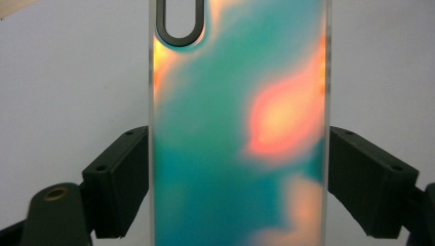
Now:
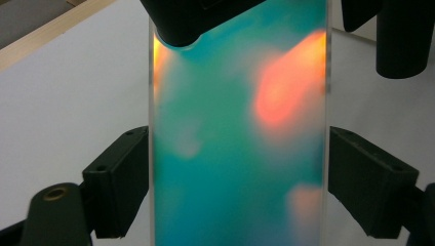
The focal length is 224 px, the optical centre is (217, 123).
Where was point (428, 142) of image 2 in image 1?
out of view
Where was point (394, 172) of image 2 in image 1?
on the gripper
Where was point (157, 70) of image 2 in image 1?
moved
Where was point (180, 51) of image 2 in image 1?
moved
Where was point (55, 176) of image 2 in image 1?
hidden
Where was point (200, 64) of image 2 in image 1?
moved
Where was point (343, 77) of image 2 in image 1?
out of view
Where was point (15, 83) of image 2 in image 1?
out of view
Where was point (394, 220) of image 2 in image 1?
on the gripper
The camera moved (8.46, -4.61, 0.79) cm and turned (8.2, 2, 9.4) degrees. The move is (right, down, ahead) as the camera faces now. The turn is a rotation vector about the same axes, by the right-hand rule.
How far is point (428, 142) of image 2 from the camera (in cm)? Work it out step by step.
In image 1: out of view, so can't triangulate
Depth ≈ 17.8 cm
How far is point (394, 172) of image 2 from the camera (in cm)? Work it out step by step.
In image 1: it moves with the camera, so can't triangulate
Depth ≈ 6.3 cm
